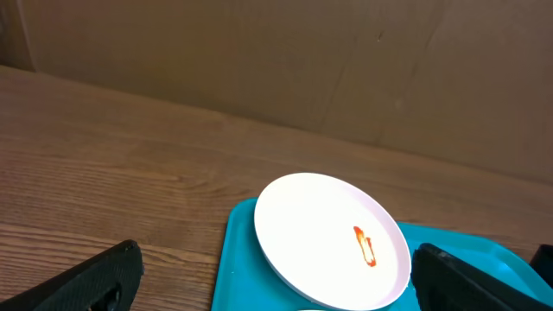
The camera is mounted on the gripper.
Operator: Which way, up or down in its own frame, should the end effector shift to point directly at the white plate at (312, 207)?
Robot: down
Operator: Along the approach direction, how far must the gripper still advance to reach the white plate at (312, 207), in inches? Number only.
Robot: 9.2
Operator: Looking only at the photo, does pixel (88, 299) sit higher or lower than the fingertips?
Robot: lower
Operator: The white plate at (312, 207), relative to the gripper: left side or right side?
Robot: right
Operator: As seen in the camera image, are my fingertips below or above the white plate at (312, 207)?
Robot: below
